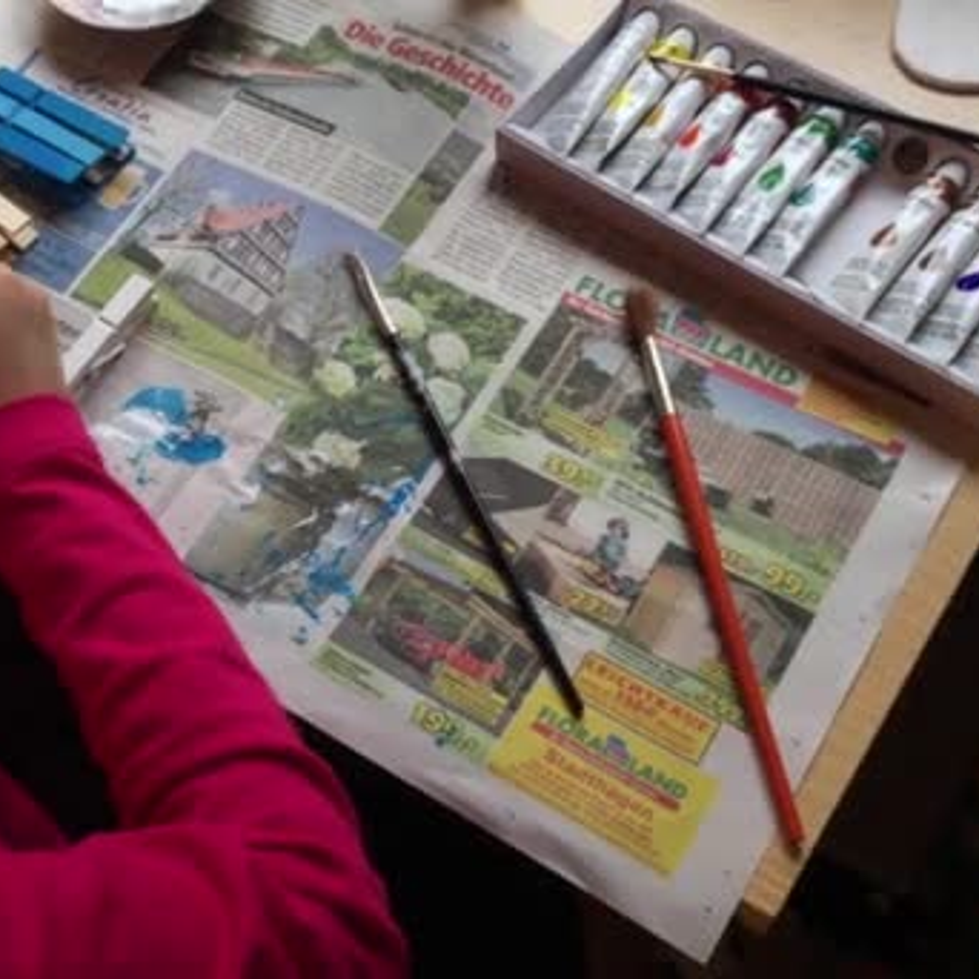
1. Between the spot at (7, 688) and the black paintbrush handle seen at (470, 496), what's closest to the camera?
the black paintbrush handle seen at (470, 496)
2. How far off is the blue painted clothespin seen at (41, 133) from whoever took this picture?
approximately 83.2 centimetres
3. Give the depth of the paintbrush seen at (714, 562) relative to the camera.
approximately 75.5 centimetres
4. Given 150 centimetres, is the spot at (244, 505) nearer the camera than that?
yes
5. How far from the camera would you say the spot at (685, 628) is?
approximately 75.0 centimetres
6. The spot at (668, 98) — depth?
approximately 82.1 centimetres
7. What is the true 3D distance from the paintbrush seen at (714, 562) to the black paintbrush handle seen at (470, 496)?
approximately 8.0 centimetres
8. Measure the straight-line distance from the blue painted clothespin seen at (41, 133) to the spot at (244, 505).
approximately 15.7 centimetres
